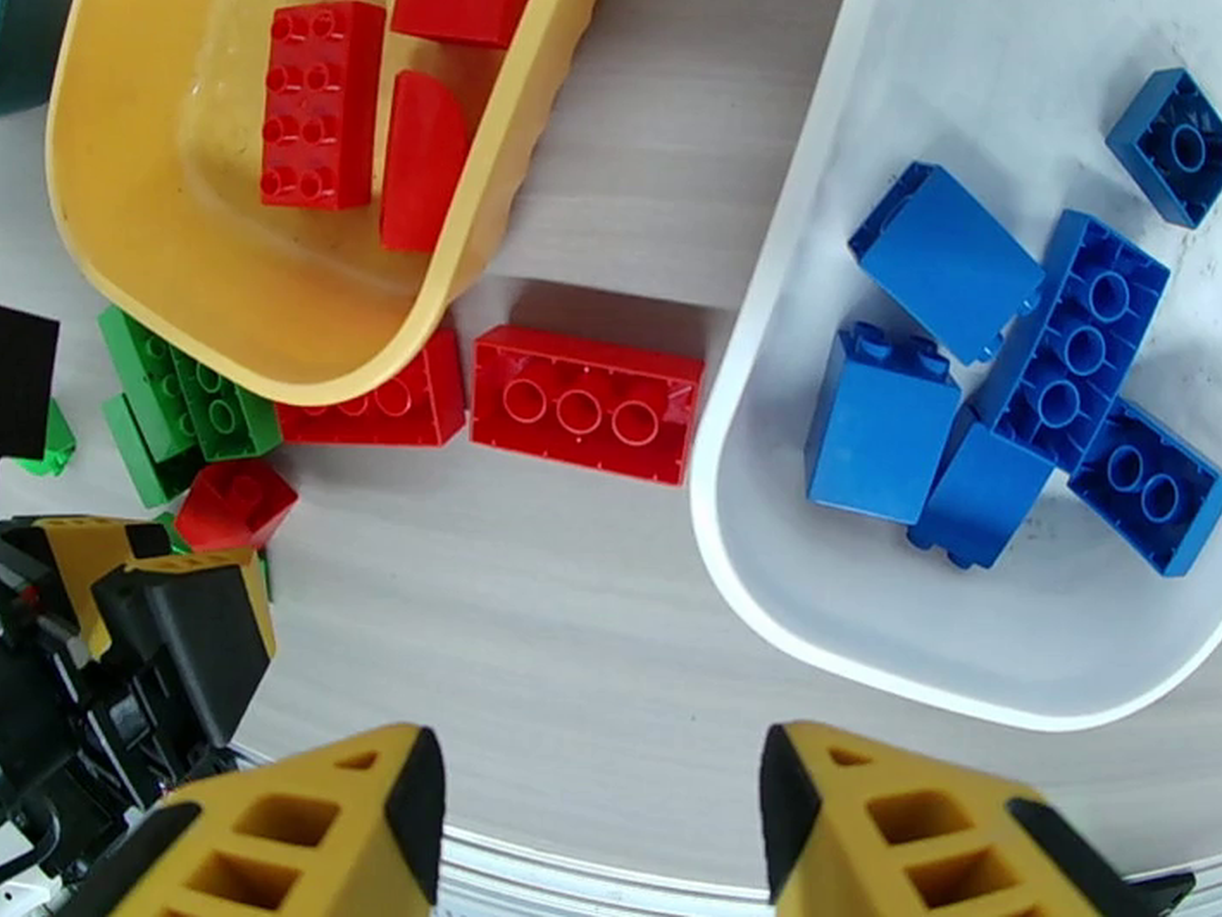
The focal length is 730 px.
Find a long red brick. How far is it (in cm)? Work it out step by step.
Position in the image: (585, 405)
Endpoints: (568, 465), (592, 339)
Span in pixels = √((592 - 568)² + (465 - 339)²) = 128 px
True span ≈ 3.6 cm
Depth = focal length · true span / span in pixels = 730 · 3.6 / 128 = 20.5 cm
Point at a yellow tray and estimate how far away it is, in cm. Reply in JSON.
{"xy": [171, 240], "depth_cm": 20.2}
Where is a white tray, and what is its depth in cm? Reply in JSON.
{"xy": [997, 7], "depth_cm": 15.4}
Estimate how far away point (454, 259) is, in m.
0.148
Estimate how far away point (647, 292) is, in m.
0.209
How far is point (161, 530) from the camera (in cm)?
24.7
